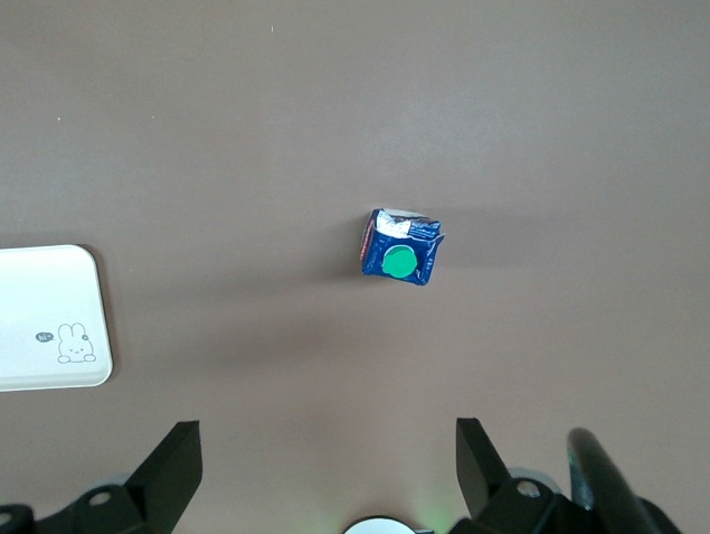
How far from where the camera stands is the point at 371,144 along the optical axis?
0.601 meters

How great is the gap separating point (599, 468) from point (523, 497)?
0.026 m

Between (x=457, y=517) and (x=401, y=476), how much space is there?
0.388ft

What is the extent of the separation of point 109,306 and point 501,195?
601 millimetres

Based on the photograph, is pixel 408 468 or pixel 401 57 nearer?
pixel 401 57

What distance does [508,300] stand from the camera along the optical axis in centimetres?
63.1

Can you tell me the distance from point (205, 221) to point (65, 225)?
0.686 ft

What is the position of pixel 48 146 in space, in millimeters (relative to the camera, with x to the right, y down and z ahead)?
(-438, -173, 615)

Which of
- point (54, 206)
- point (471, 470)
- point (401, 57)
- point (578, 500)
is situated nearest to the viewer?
point (578, 500)

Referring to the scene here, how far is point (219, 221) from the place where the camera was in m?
0.625

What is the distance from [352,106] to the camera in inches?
23.35

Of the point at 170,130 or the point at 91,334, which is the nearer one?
the point at 170,130

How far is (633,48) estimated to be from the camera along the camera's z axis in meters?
0.568

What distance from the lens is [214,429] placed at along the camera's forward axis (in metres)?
0.681

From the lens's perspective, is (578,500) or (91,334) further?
(91,334)

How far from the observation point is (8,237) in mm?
638

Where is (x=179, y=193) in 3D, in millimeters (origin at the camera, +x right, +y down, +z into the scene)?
(-252, -106, 620)

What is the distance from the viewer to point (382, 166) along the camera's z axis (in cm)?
60.5

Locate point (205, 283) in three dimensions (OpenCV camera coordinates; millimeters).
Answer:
(-222, 25, 641)

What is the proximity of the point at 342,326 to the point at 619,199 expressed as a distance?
0.434 metres

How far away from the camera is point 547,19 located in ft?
1.856

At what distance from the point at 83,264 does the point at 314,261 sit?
1.121 ft

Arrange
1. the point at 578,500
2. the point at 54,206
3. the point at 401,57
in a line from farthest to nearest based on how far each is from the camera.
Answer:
the point at 54,206 > the point at 401,57 > the point at 578,500
